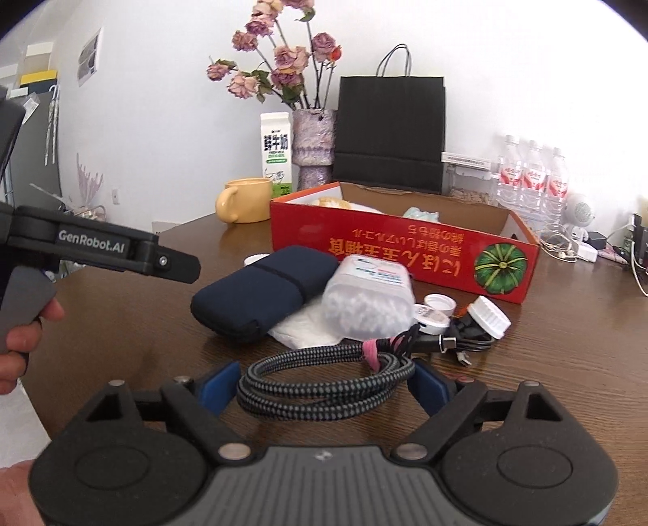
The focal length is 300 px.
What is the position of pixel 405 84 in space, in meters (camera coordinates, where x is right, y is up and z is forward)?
(0.179, 0.460, 0.533)

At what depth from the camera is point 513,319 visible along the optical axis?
263 mm

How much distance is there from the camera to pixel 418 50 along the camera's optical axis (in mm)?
552

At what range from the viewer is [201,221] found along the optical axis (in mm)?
578

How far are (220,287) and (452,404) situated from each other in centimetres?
20.3

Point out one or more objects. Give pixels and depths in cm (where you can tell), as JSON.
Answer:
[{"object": "white tissue", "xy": [300, 328], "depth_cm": 22.9}, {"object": "red cardboard box", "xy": [405, 251], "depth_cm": 32.2}, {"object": "coiled braided cable", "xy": [324, 387]}, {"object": "navy pouch", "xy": [263, 289], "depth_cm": 23.4}]

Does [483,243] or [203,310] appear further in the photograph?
[483,243]

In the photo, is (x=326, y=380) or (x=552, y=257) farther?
(x=552, y=257)

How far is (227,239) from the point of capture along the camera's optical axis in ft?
1.518

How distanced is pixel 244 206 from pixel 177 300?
300 millimetres

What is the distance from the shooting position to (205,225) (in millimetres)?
546

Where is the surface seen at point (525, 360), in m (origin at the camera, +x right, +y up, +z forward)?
(0.166, -0.057, 0.206)

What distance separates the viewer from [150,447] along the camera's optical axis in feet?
0.164

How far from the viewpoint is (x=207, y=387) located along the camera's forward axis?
100mm

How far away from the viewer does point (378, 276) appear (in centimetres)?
22.6

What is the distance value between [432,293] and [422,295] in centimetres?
1.4

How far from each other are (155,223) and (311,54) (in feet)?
3.554

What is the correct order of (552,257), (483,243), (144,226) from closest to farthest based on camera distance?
1. (483,243)
2. (552,257)
3. (144,226)
